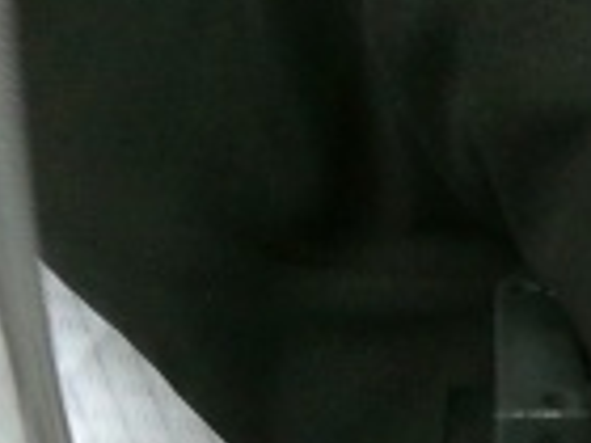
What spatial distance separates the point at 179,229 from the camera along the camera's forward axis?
0.173 m

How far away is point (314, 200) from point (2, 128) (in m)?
0.069

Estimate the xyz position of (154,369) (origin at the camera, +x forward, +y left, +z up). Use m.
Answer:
(0.191, 0.027, -0.029)

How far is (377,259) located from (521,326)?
0.067m

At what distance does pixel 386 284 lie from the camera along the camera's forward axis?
15.5 centimetres

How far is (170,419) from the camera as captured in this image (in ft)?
0.608

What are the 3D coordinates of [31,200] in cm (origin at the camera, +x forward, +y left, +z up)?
(19.2, 4.8, 0.4)

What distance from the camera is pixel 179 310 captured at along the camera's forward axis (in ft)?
0.566

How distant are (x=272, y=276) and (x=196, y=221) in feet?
0.055

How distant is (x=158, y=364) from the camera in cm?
17.5

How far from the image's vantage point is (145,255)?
0.176m

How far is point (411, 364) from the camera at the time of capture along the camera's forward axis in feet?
0.485

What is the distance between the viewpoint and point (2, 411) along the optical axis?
7.45 inches

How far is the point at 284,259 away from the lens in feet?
0.548

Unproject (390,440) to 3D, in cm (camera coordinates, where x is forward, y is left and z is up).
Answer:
(14.6, -1.5, -3.5)
